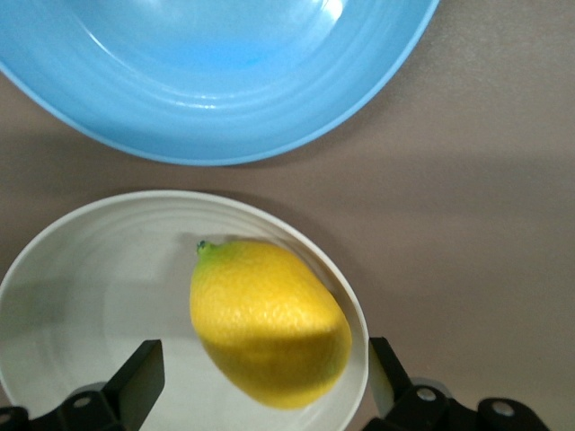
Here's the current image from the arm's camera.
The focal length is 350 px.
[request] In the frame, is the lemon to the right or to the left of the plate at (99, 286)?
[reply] right
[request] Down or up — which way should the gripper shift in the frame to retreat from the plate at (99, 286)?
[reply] down
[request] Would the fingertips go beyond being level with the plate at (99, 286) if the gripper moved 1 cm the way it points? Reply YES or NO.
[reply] NO
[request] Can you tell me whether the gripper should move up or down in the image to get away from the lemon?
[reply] down
